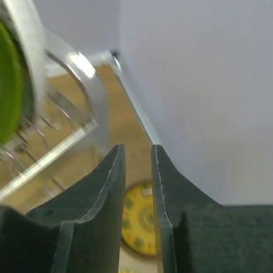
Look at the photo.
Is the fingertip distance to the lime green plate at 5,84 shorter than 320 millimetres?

Yes.

